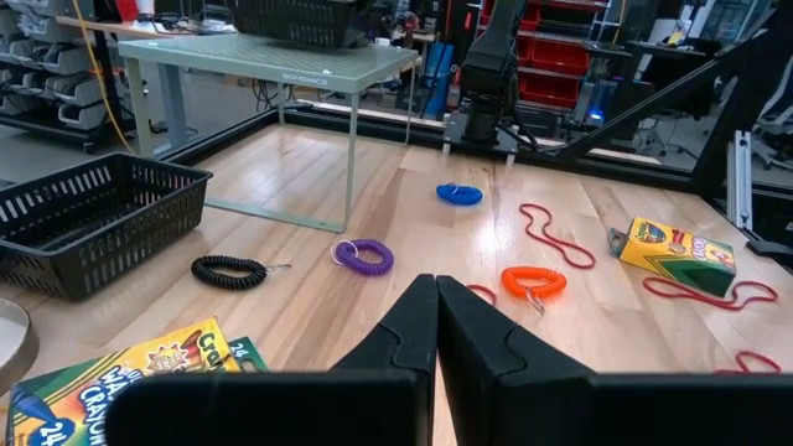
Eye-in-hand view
To be in line with the purple coil seen at <362, 266>, the fingertips should slide 2 inches left.
To be in line with the blue coil seen at <464, 196>, the fingertips should slide 3 inches right.
To be in line with the black coil seen at <238, 284>, the fingertips should slide 5 inches left.
Along the camera's viewing axis, the black coil seen at <238, 284> is 12 inches out.
